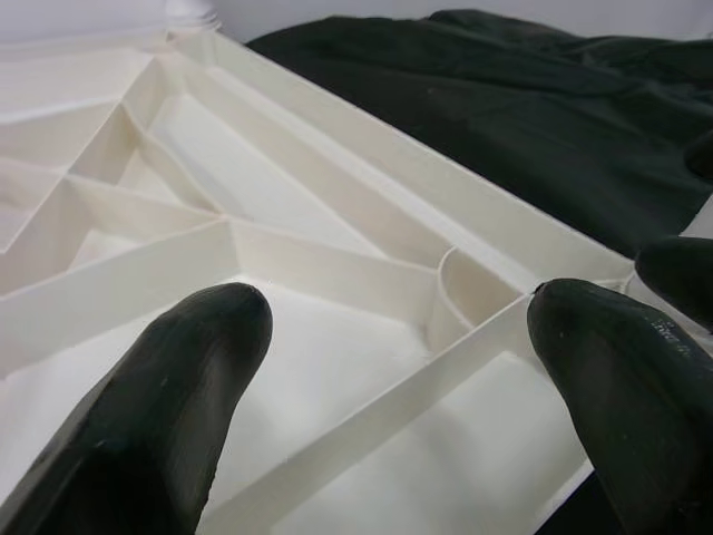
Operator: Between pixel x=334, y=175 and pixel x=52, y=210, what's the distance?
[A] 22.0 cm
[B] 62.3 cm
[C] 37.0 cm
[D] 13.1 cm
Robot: D
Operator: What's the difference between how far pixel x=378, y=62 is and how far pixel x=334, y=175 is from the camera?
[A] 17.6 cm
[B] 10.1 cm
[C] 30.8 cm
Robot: A
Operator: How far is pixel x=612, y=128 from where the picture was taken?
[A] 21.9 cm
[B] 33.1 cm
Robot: B
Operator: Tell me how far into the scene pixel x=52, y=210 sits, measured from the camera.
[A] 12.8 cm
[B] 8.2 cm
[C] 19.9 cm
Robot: C
